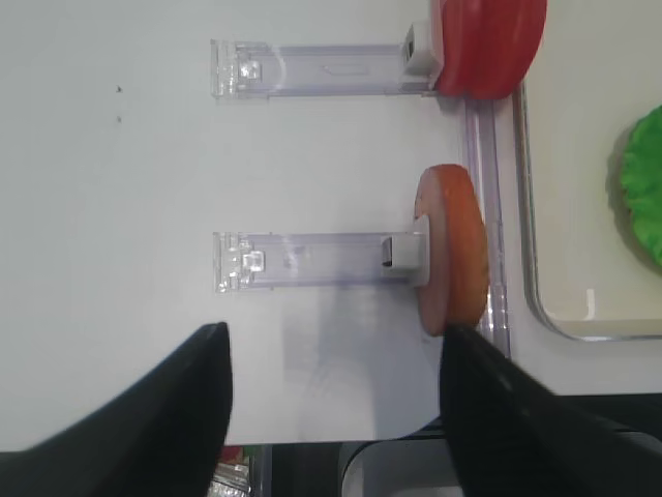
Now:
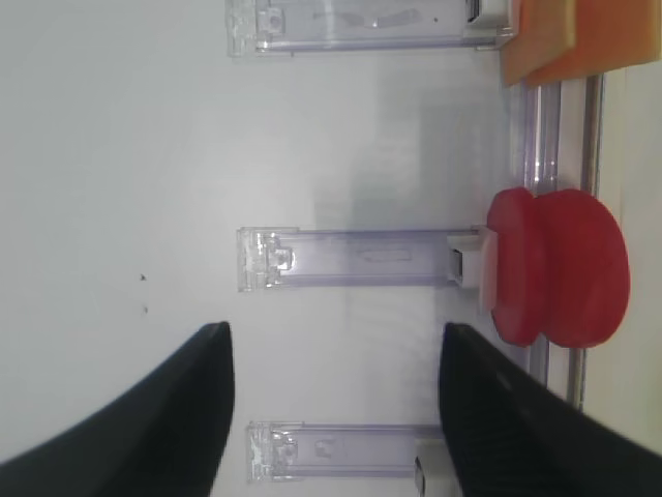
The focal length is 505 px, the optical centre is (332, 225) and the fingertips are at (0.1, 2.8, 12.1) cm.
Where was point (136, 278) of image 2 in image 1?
[113, 89]
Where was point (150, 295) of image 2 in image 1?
[126, 106]
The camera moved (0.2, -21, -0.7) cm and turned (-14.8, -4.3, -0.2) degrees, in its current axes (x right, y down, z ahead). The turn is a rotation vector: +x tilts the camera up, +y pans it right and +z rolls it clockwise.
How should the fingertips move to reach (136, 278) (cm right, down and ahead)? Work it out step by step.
In image 1: (113, 89)
Lens distortion: small
With the camera's turn undone = (113, 89) rotated by (14.8, 4.3, 0.2) degrees = (136, -59)
Shift in y = -59 - 278 = -337 px
Pixels from centre = -59 - 225 = -284 px
Depth = (focal length · move down - pixels from centre · move ahead) / shift = (505 · (-21) - (-284) · (-0.7)) / (-337) = (-10605 - 198.8) / (-337) = -10803.8 / (-337) = 32.1 cm
Right of the camera = (x - centre x) · depth / focal length = (136 - 332) · 32.1 / 505 = -12.5 cm
Down from the camera = (y - centre y) · depth / focal length = (278 - 225) · 32.1 / 505 = 3.4 cm
Offset = (right, down, depth) - fingertips = (-12.5, 3.4, 32.1) - (0.1, 2.8, 12.1) = (-12.6, 0.6, 20.0) cm
Would the fingertips close on that exact spot? no
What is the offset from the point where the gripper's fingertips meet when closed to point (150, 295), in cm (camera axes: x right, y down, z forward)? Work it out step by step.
In image 1: (126, 106)
Lens distortion: small
With the camera's turn undone = (126, 106) rotated by (14.8, 4.3, 0.2) degrees = (152, -39)
Shift in y = -39 - 295 = -334 px
Pixels from centre = -39 - 225 = -264 px
Depth = (focal length · move down - pixels from centre · move ahead) / shift = (505 · (-21) - (-264) · (-0.7)) / (-334) = (-10605 - 184.8) / (-334) = -10789.8 / (-334) = 32.3 cm
Right of the camera ≈ -11.5 cm
Down from the camera ≈ 4.4 cm
Offset = (right, down, depth) - fingertips = (-11.5, 4.4, 32.3) - (0.1, 2.8, 12.1) = (-11.6, 1.6, 20.2) cm
Would the fingertips close on that exact spot? no
